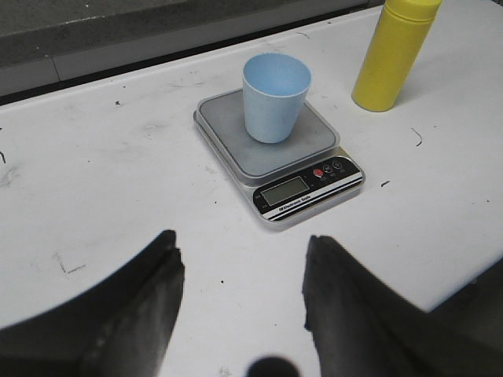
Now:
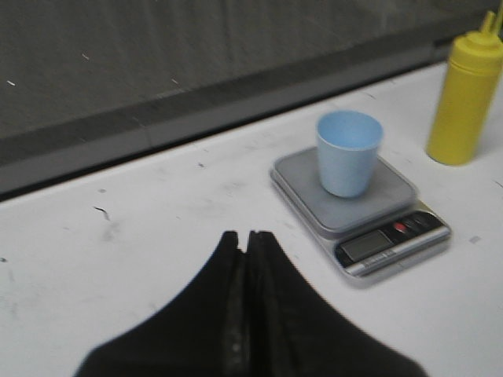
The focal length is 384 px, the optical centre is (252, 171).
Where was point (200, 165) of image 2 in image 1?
[117, 103]
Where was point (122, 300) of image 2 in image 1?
[24, 250]
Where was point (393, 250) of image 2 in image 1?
[309, 195]
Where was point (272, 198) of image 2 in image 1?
[195, 141]
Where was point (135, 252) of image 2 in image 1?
[39, 198]
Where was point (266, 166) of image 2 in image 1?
[190, 106]
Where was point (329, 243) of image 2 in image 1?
[249, 189]
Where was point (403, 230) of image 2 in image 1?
[321, 176]
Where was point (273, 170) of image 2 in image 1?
[197, 111]
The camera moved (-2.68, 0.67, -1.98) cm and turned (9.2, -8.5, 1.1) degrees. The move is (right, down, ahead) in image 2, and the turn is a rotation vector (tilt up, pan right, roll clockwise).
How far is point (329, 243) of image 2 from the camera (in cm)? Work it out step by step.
In image 1: (249, 189)
Lens distortion: small
Without the rotation = (249, 189) rotated by (-9.2, 8.5, -1.1) degrees = (308, 252)
Shift in x = 308 − 329 = -21 px
Pixels from centre = 308 − 252 = 56 px
Depth = (focal length × move right − pixels from centre × move ahead) / shift = (384 × (-2.68) − 56 × (-1.98)) / (-21) = (-1029.12 − (-110.88)) / (-21) = -918.24 / (-21) = 43.7 cm
